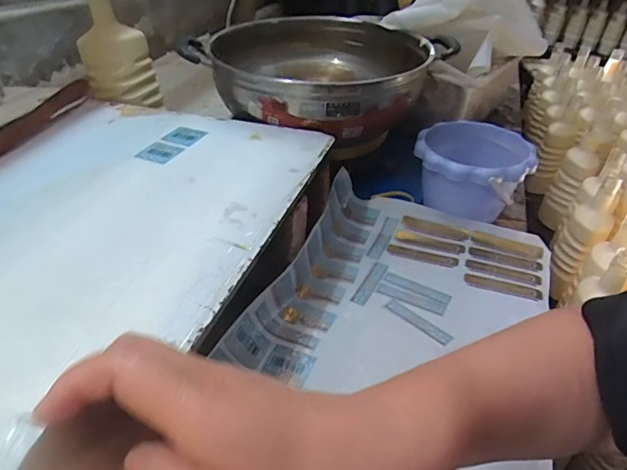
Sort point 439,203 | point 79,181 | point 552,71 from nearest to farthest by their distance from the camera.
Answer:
1. point 79,181
2. point 439,203
3. point 552,71

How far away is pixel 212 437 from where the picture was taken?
186mm

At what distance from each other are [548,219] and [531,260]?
0.590 meters

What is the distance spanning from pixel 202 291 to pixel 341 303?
0.215m

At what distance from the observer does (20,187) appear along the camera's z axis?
0.527 meters

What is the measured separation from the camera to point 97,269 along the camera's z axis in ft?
1.402

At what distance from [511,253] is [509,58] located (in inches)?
18.04

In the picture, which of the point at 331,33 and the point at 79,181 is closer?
the point at 79,181

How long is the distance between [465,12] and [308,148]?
1.395ft

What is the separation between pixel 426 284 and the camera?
59.7cm

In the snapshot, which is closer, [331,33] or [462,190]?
[462,190]

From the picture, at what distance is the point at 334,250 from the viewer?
2.098 ft

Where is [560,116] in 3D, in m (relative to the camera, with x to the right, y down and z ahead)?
(0.642, -0.308, 1.249)

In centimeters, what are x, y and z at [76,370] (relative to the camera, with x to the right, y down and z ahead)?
(-9.5, 5.5, 19.4)

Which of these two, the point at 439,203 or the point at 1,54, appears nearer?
the point at 439,203

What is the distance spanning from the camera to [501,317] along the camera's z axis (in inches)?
21.89

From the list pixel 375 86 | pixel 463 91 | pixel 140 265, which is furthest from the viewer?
pixel 463 91

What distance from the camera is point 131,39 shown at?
27.77 inches

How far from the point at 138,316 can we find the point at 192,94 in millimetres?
858

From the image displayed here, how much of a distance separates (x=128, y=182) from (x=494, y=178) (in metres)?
0.436

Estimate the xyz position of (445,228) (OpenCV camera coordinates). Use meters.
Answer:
(0.184, -0.008, 0.670)

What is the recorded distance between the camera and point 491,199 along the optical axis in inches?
25.09

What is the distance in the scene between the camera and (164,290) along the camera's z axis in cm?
39.4
